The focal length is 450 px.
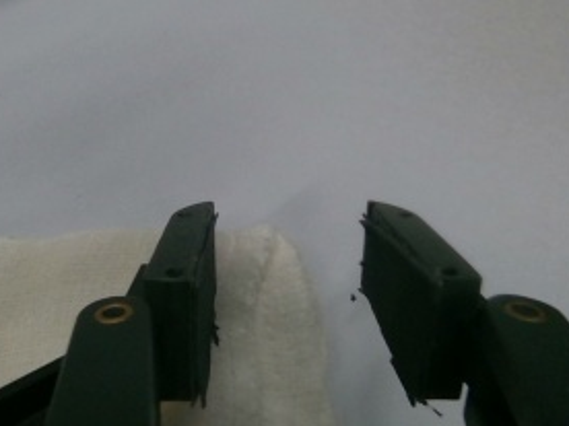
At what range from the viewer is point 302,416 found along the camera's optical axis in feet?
0.359

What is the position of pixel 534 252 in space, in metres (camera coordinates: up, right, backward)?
(-0.012, 0.074, -0.141)

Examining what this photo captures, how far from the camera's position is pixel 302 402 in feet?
0.364

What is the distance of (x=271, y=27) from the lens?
16.9 cm

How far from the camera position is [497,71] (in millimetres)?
173

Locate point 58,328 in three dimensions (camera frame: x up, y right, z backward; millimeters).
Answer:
(-27, -53, -99)

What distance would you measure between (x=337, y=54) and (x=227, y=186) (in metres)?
0.070

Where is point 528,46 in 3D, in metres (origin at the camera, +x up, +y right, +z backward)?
(0.065, 0.094, -0.182)

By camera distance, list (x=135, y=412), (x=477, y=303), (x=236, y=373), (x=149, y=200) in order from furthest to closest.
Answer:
(x=149, y=200) → (x=236, y=373) → (x=477, y=303) → (x=135, y=412)

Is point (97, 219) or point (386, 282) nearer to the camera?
point (386, 282)

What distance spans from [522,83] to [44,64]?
6.79 inches

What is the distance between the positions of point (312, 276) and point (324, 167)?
3.7 centimetres

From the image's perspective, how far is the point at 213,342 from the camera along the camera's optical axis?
0.341 ft

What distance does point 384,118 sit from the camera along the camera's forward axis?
0.513 ft

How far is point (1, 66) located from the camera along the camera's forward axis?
145 mm

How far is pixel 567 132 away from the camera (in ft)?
0.538

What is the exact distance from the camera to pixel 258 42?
0.165m

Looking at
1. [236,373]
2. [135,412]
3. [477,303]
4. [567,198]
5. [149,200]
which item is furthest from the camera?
[567,198]

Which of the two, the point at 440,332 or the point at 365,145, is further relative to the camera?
the point at 365,145

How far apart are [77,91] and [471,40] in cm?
14.8

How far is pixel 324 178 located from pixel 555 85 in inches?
3.92

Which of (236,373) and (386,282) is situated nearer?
(386,282)

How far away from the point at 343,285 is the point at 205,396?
0.176ft
